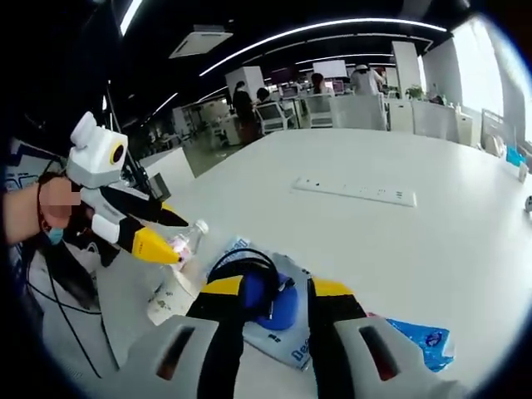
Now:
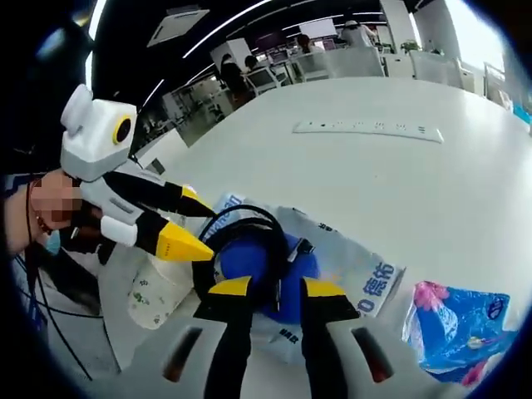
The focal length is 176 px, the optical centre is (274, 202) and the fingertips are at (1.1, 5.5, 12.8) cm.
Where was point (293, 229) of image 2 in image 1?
[284, 270]
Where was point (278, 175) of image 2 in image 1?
[276, 226]
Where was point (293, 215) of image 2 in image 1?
[284, 261]
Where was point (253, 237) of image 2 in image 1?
[256, 272]
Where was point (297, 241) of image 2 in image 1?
[285, 278]
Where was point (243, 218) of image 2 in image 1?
[247, 257]
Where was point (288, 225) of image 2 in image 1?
[280, 267]
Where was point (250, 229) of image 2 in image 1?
[252, 265]
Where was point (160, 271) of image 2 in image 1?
[184, 286]
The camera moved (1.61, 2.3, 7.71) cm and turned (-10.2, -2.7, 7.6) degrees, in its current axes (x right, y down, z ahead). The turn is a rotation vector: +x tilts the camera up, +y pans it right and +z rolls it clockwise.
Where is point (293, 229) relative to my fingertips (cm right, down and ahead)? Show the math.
Same point in image 1: (284, 270)
Lens distortion: small
Without the rotation = (284, 270) rotated by (10.2, 2.7, -7.6) degrees = (298, 234)
Parallax in x = 298 − 293 = 5 px, too small to triangulate
Depth ≈ 17.0 cm
Right of the camera = (x − centre x) × depth ÷ focal length = (293 − 274) × 17.0 ÷ 176 = 1.8 cm
Down from the camera = (y − centre y) × depth ÷ focal length = (229 − 202) × 17.0 ÷ 176 = 2.6 cm
From the fingertips = (right, down, depth) − fingertips = (1.8, 2.6, 17.0) − (1.1, 5.5, 12.8) = (0.7, -2.9, 4.2) cm
If I closed now, would that point be between the fingertips? no
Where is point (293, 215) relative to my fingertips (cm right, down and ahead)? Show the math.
Same point in image 1: (284, 261)
Lens distortion: too large to triangulate
Depth ≈ 17.7 cm
Right of the camera = (x − centre x) × depth ÷ focal length = (293 − 274) × 17.7 ÷ 176 = 1.9 cm
Down from the camera = (y − centre y) × depth ÷ focal length = (215 − 202) × 17.7 ÷ 176 = 1.3 cm
From the fingertips = (right, down, depth) − fingertips = (1.9, 1.3, 17.7) − (1.1, 5.5, 12.8) = (0.8, -4.2, 4.9) cm
If I closed now, would that point be between the fingertips? no
